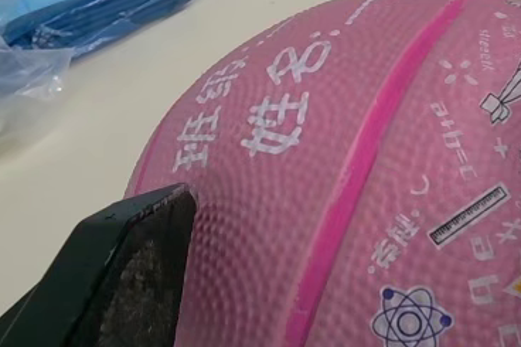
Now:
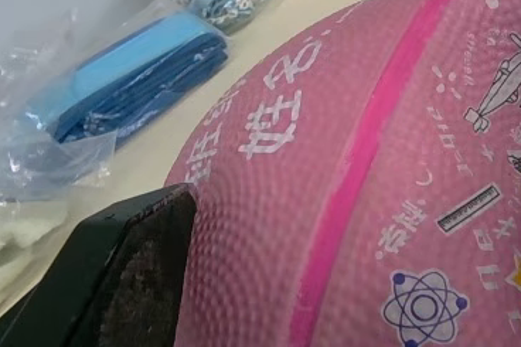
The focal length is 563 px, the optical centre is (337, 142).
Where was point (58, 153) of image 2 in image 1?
[4, 60]
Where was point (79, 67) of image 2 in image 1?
out of view
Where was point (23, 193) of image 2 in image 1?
out of view
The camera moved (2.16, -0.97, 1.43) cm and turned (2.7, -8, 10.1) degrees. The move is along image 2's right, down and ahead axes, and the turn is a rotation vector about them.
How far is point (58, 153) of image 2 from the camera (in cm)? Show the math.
In image 1: (4, 60)
Lens distortion: too large to triangulate
Estimated depth ≈ 41.4 cm
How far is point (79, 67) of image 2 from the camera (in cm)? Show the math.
In image 1: out of view, so can't triangulate
Estimated depth ≈ 50.8 cm
